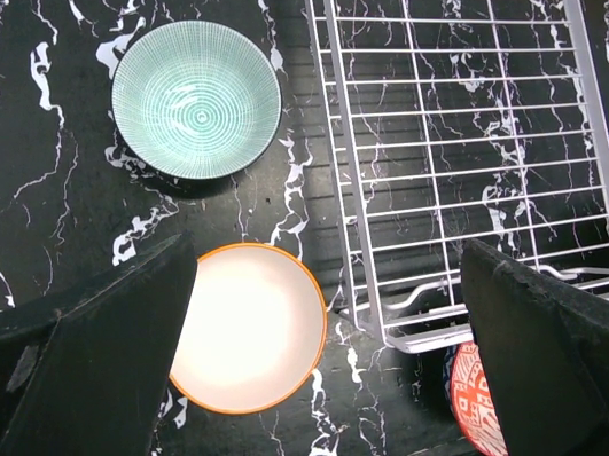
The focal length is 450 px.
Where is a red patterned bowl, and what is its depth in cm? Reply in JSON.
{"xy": [470, 399], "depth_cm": 37.4}
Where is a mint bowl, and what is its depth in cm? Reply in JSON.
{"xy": [195, 89], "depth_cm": 34.2}
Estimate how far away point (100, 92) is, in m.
0.342
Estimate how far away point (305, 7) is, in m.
0.394
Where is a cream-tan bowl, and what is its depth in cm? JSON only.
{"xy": [254, 331], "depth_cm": 33.0}
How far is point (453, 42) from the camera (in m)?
0.433
